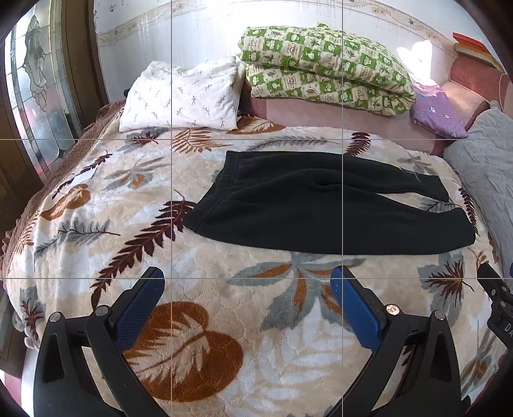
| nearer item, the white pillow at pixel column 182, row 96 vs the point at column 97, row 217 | The point at column 97, row 217 |
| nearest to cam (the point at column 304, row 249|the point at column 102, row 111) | The point at column 304, row 249 |
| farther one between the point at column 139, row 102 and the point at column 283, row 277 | The point at column 139, row 102 |
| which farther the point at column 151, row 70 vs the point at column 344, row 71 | The point at column 151, row 70 |
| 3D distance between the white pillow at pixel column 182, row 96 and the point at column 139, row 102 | 15.9 centimeters |
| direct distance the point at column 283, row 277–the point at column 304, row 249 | 4.9 centimeters |
